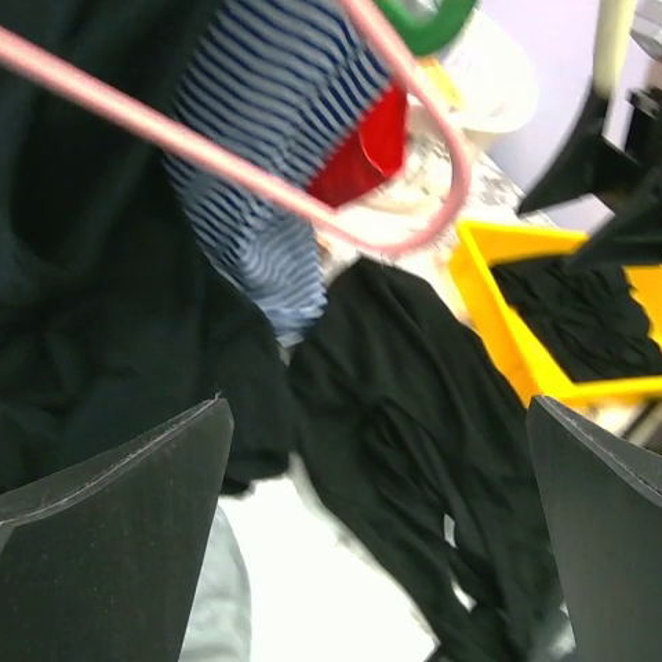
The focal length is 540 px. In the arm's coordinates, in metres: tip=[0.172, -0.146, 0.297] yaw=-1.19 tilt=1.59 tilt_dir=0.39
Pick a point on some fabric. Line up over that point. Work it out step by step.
Fabric: pixel (414, 435)
Spot straight below the gripper: (224, 614)
Gap right in the image ~ 0.129 m
Gap up in the image ~ 0.154 m
Image right, in the arm's axes = (cos(yaw), sin(yaw)) = (cos(-1.19), sin(-1.19)) = (0.372, -0.928)
Image up, in the arm's axes = (-sin(yaw), cos(yaw)) = (0.928, 0.372)
Move = gap right * image right + gap up * image up = 0.129 * (0.372, -0.928) + 0.154 * (0.928, 0.372) = (0.191, -0.062) m
New position = tip + move = (0.172, -0.146) + (0.191, -0.062) = (0.363, -0.208) m
Distance to move = sqrt(0.191**2 + (-0.062)**2) = 0.201 m
Lined up before the move (within 0.02 m)? 0.201 >= 0.02, so no
